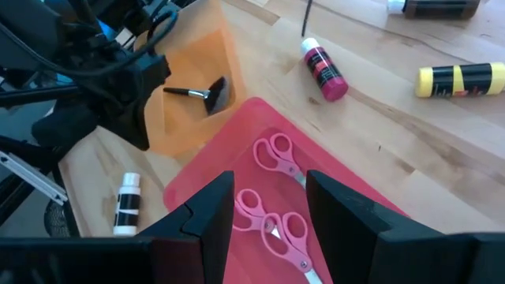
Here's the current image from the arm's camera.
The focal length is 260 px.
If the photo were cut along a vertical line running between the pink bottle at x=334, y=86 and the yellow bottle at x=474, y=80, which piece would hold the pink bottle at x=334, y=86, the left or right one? Left.
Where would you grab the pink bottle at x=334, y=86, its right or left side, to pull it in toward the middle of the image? Left.
